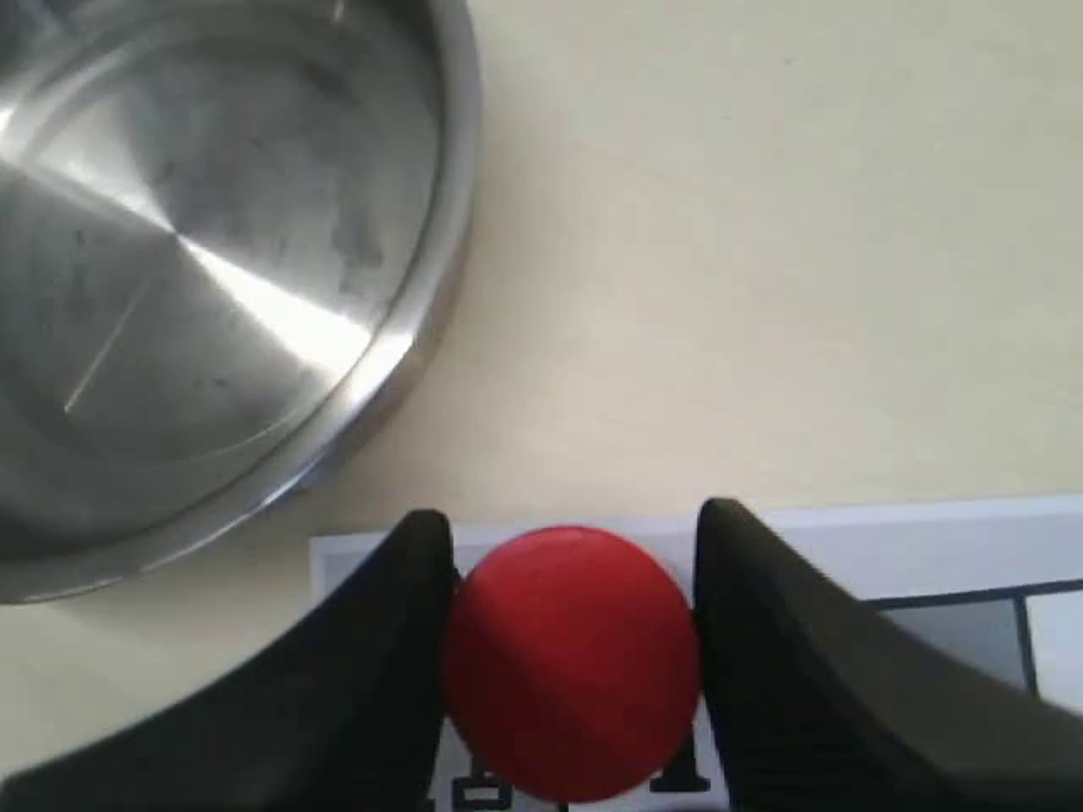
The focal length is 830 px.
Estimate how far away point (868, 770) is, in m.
0.058
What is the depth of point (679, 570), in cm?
17.9
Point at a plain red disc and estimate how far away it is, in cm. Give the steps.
Pixel: (572, 647)
Edges: (444, 664), (699, 664)
Size in the image = 699 - 444 = 255 px
Actual size ≈ 3.1 cm
Depth = focal length * actual size / size in the image = 830 * 3.1 / 255 = 10.1 cm
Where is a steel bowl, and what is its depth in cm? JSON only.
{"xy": [239, 176], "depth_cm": 21.8}
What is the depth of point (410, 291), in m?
0.157
